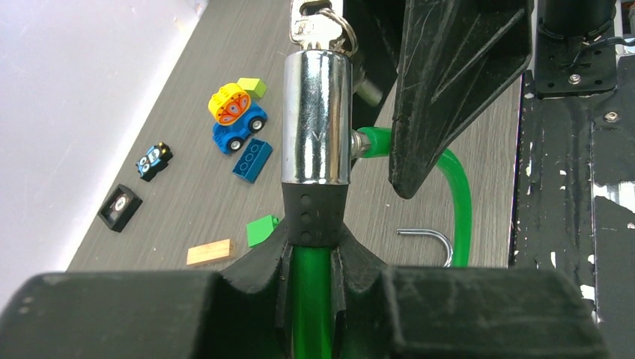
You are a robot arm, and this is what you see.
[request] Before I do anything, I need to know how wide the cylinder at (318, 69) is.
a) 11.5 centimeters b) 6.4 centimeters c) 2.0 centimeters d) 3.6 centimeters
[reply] c
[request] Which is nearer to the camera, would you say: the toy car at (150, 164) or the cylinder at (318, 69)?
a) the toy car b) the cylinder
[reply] b
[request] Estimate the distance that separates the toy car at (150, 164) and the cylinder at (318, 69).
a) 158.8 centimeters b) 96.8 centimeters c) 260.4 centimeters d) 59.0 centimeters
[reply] d
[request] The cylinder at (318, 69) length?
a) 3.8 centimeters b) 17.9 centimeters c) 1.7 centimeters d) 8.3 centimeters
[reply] a
